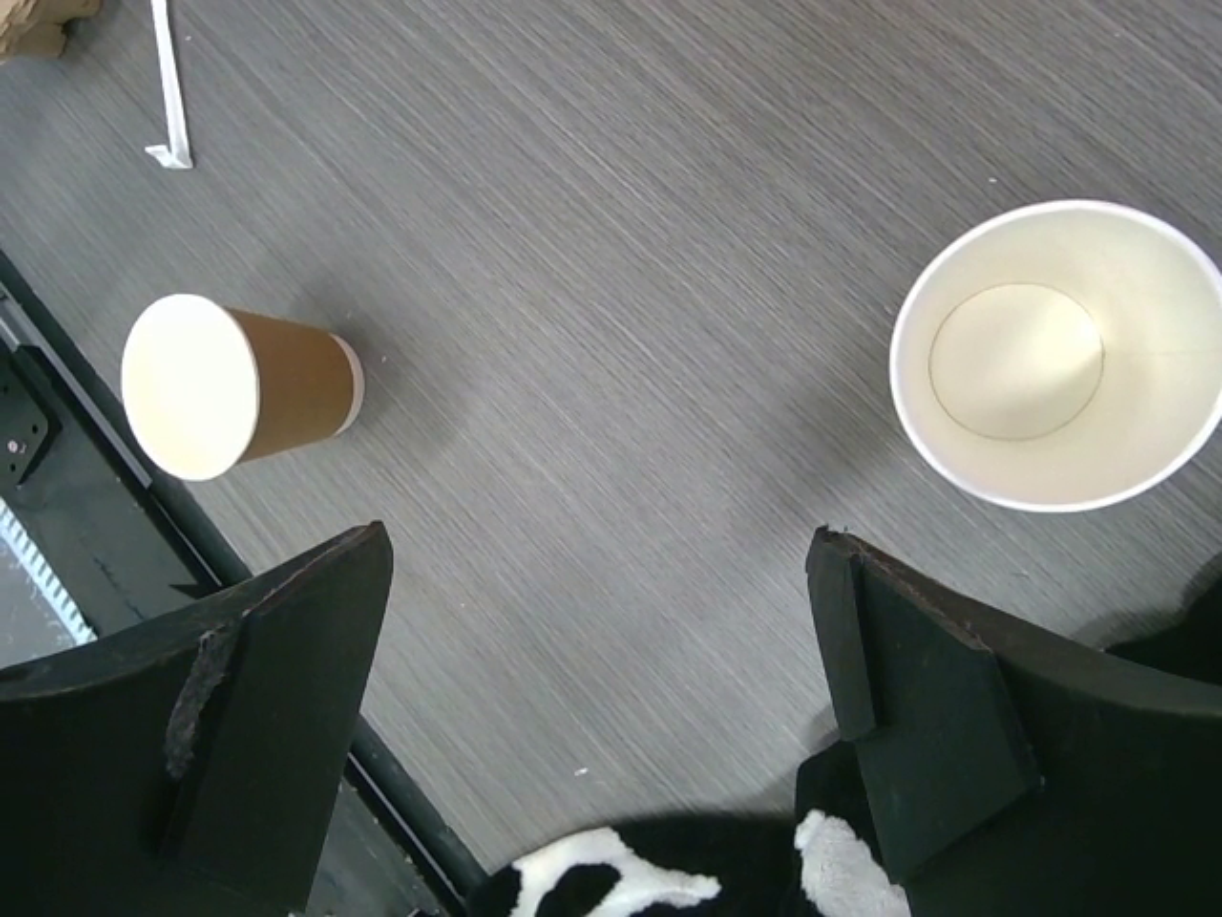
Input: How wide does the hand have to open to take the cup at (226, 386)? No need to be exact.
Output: roughly 3 in
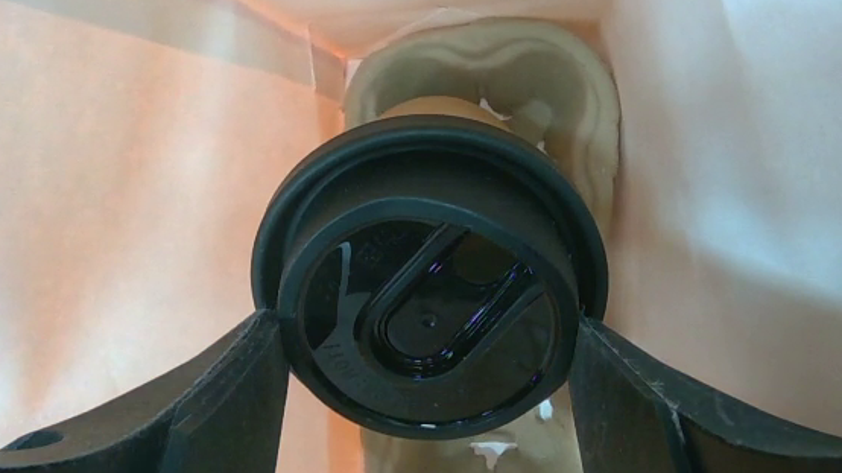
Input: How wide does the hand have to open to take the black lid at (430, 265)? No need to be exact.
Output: roughly 3 in
